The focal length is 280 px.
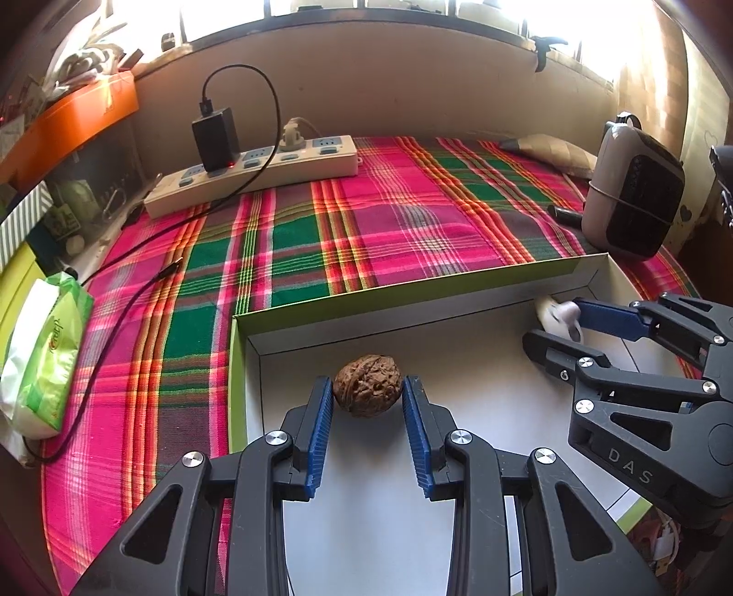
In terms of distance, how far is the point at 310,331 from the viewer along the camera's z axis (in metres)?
0.136

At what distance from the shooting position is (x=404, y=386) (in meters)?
0.114

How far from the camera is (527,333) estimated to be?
0.135 meters

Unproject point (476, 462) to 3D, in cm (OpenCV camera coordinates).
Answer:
(3.0, 4.0, 6.4)

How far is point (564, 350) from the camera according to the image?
0.111m

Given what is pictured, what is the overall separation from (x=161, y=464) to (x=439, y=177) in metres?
0.341

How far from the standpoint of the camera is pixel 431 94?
13.27 inches

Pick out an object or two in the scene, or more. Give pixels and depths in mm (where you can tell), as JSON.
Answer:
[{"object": "power strip", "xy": [257, 170], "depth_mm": 247}, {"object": "tissue pack", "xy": [41, 358]}, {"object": "plaid cloth", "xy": [367, 220], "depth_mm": 216}, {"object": "black charger", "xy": [216, 138], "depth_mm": 225}, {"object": "walnut", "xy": [368, 391], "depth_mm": 107}, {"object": "shallow box", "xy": [390, 298], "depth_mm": 131}]

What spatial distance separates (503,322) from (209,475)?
0.159 metres

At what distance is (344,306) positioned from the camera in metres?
0.128

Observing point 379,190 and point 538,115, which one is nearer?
point 379,190

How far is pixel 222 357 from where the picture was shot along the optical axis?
0.470 feet

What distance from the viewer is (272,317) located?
122 mm

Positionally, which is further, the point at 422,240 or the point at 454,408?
the point at 422,240

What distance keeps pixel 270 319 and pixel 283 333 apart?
0.46 inches

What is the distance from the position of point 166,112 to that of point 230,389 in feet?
1.543

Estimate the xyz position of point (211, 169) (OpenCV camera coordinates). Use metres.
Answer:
(-0.172, -0.159, 0.252)

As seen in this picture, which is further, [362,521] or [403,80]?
[403,80]
